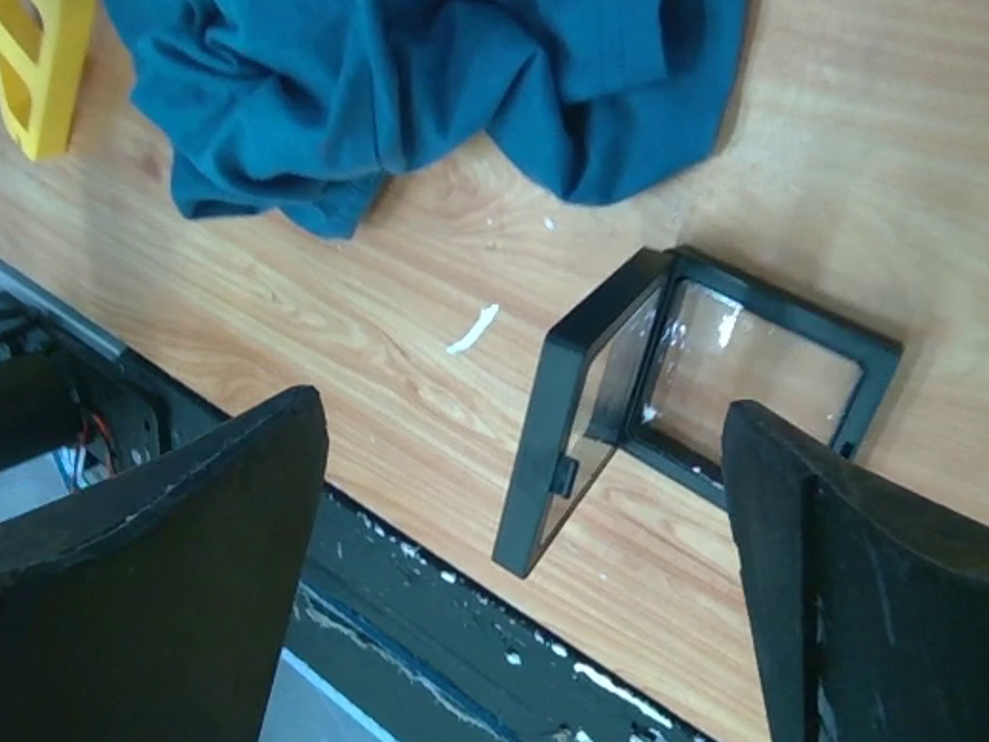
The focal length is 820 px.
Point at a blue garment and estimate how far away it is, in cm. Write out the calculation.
Pixel: (407, 2)
Edges: (130, 46), (740, 46)
Span in the image = 740 - 130 = 610 px
Actual span ≈ 17.5 cm
Depth = focal length · actual span / span in the image = 820 · 17.5 / 610 = 23.5 cm
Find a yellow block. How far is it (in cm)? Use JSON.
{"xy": [37, 40], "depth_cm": 39.8}
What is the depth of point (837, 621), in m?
0.086
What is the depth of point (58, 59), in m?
0.377
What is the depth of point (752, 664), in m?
0.267
